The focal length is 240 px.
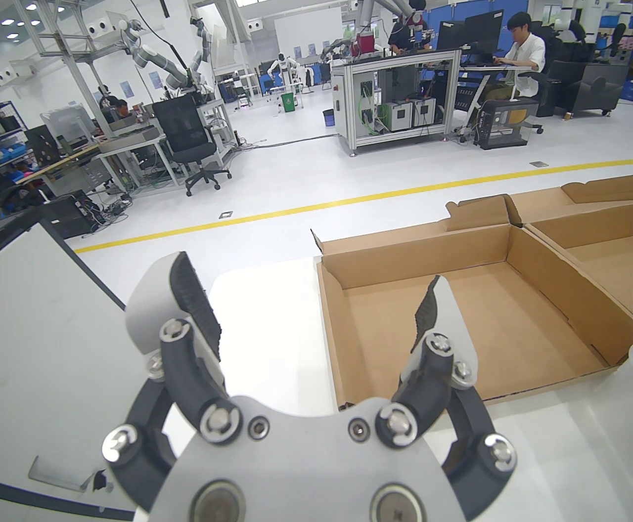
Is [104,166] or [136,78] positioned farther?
[136,78]

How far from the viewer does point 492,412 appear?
23.4cm

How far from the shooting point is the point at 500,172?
212.7 centimetres

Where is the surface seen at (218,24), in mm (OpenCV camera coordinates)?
(-1746, -4649, 4253)

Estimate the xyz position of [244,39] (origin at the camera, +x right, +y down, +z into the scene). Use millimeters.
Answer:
(-1523, -5288, 5250)

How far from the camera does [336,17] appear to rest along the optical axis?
464.1 centimetres

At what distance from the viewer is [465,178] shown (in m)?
2.159

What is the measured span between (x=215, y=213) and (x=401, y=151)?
2.294 metres

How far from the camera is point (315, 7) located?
15.315ft

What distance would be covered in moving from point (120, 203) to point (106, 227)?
57.9 centimetres

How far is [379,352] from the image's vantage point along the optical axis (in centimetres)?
30.8

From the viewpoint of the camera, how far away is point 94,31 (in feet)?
10.000

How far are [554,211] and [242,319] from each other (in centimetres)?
57.6

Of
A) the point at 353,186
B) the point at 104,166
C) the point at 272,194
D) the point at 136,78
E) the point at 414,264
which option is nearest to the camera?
the point at 414,264

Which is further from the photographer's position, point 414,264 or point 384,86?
point 384,86

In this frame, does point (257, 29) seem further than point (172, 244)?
Yes

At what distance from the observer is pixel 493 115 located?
2367 millimetres

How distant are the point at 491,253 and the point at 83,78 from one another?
5.460 m

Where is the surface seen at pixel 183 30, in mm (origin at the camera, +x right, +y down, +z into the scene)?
(-2022, -3785, 3512)

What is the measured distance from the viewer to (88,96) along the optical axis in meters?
3.341

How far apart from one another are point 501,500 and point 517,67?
3.679 meters

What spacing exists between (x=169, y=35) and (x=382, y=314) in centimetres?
549.8

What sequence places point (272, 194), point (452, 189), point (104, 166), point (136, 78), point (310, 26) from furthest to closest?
point (310, 26) > point (136, 78) > point (104, 166) > point (272, 194) > point (452, 189)
